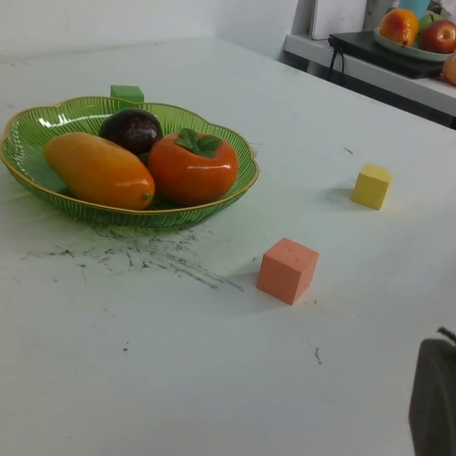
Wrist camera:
breadth of the yellow cube ... 37 millimeters.
